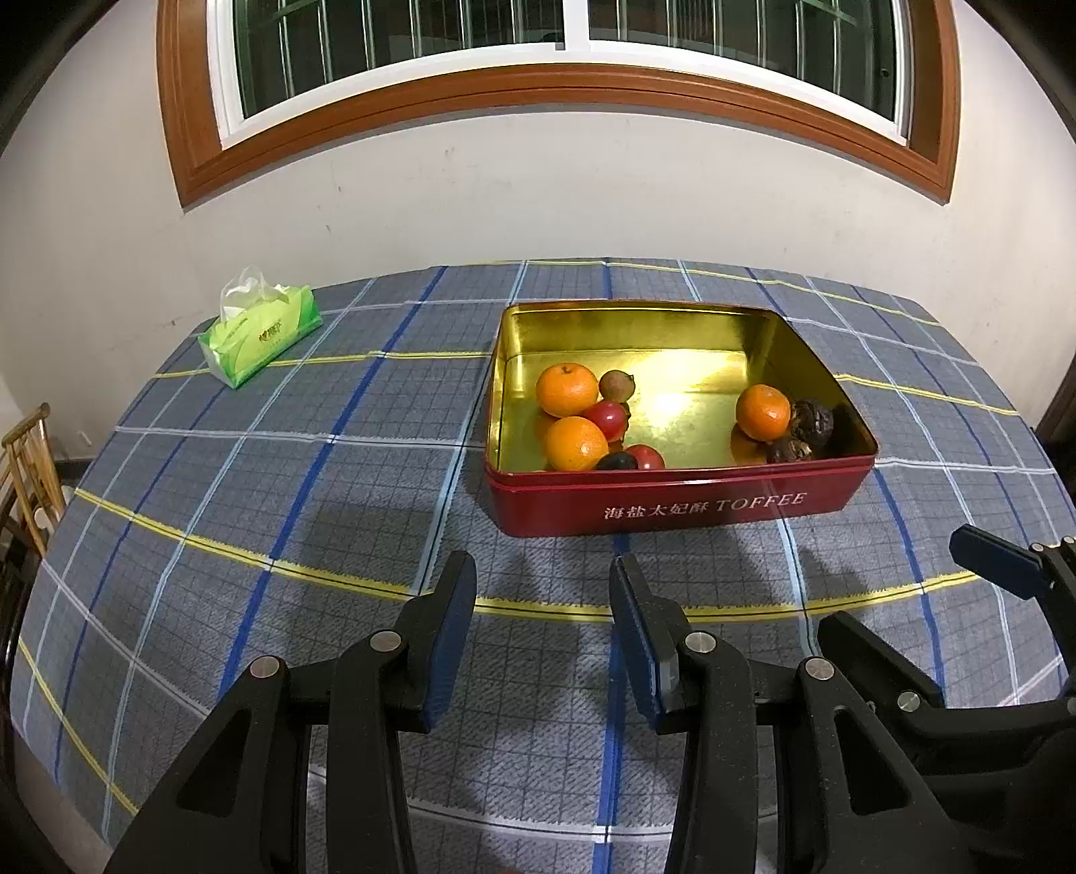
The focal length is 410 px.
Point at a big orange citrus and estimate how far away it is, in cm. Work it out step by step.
Pixel: (565, 390)
Opposite edges: (536, 394), (598, 385)
Apparent size = sqrt((598 - 536)^2 + (394 - 385)^2) = 63 px
Actual size: about 4.2 cm
Depth = focal length * actual size / apparent size = 410 * 4.2 / 63 = 27.3 cm
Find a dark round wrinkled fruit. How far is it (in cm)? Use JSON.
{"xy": [812, 420], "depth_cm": 23.4}
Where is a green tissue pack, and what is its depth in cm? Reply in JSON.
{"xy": [263, 316], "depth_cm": 35.2}
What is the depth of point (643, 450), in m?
0.228
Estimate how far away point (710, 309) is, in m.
0.312
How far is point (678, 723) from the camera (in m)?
0.063
